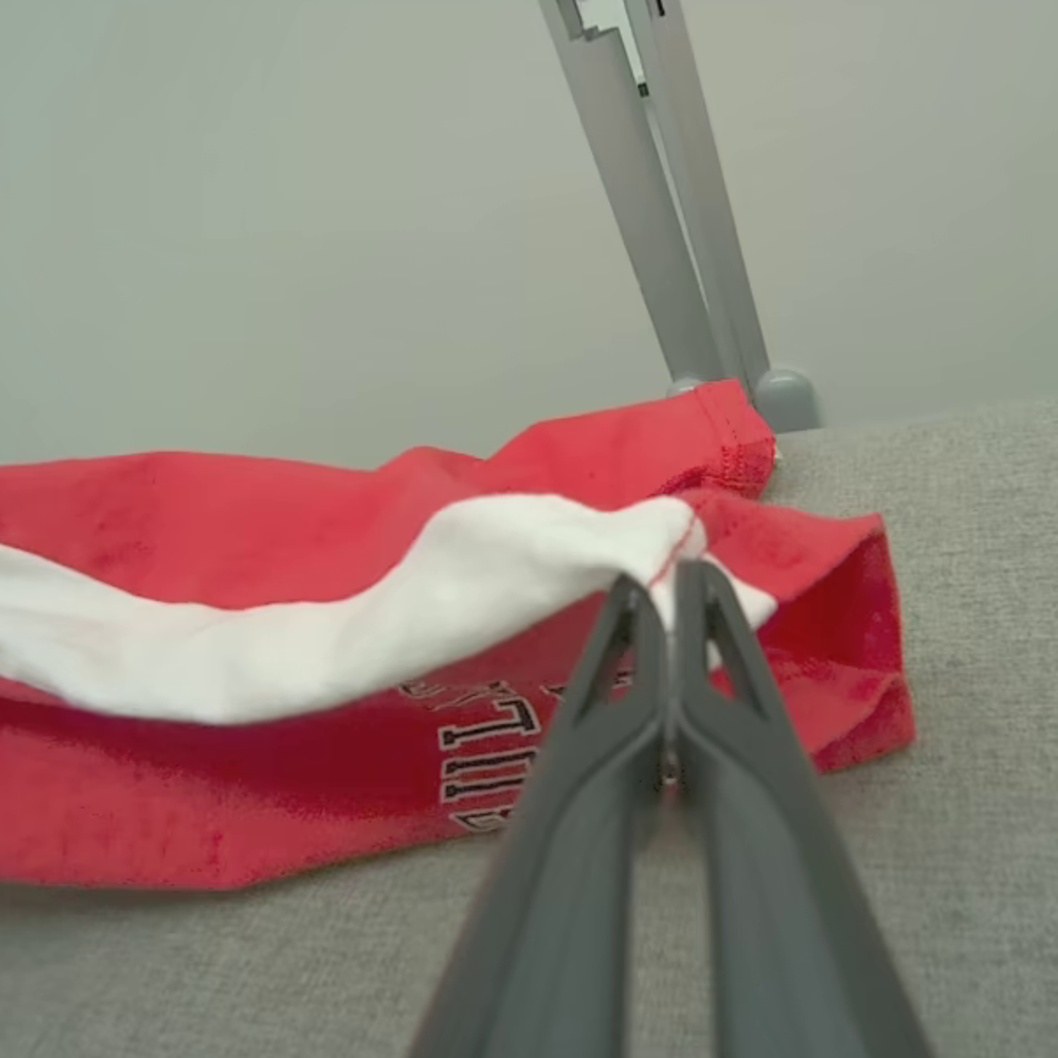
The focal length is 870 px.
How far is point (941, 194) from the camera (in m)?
0.493
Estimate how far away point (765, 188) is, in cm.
51.7
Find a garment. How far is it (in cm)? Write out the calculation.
Position in the image: (43, 772)
Edges: (189, 454), (237, 887)
Span in the image = sqrt((237 - 189)**2 + (887 - 454)**2) = 436 px
True span ~ 10.4 cm
Depth = focal length * true span / span in the image = 870 * 10.4 / 436 = 20.8 cm
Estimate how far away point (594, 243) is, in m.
0.577
